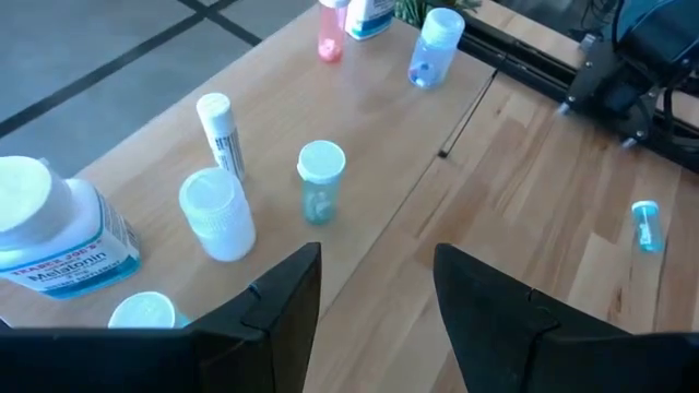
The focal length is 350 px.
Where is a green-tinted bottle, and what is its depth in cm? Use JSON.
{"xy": [320, 182], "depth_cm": 19.8}
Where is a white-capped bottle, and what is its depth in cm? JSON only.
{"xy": [216, 214], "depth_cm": 17.7}
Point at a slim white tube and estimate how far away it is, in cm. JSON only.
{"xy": [222, 133], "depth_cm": 20.6}
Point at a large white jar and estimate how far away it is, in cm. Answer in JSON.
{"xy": [49, 236], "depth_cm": 15.7}
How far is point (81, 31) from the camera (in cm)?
170.4
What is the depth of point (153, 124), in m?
0.28
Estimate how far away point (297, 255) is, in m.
0.09
